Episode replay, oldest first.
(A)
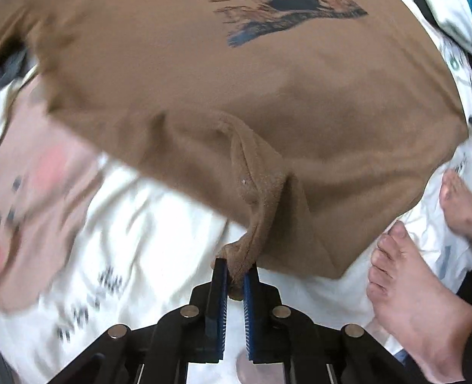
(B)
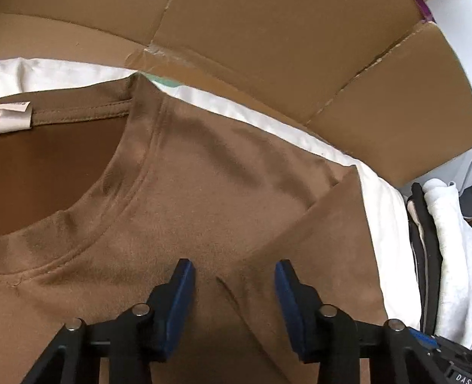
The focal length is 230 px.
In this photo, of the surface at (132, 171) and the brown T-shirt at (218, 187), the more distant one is the brown T-shirt at (218, 187).
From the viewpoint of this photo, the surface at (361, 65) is 19.6 cm away.
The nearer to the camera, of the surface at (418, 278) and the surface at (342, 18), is the surface at (342, 18).
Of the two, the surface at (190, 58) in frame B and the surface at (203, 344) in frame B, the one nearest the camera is the surface at (203, 344) in frame B.
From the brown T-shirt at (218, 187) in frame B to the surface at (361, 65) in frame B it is 20.2 cm.
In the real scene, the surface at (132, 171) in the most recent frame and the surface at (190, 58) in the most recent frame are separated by 16.3 cm, point to point.
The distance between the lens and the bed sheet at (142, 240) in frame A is 15.2 cm.
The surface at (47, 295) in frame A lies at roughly 12.8 cm from the camera.
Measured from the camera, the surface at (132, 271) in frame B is 9.8 cm away.
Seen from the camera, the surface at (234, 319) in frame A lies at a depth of 16.4 cm.
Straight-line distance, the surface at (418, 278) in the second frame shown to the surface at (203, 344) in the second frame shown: 32.1 cm.
